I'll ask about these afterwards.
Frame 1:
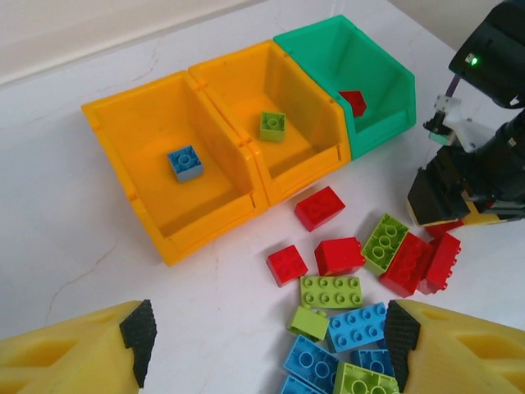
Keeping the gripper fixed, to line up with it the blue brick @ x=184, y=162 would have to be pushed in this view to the right.
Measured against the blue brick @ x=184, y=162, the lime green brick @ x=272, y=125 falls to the right in the image.
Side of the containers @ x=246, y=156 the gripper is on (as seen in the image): right
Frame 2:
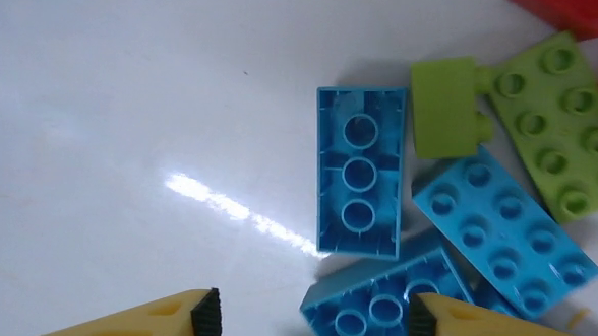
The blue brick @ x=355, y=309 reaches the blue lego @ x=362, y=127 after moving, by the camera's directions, 0.001 metres to the right, 0.072 metres up and 0.013 metres back.
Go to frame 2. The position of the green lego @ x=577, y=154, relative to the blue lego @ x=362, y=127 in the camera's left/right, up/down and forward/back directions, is 0.075 metres to the right, 0.010 metres down and 0.007 metres back.
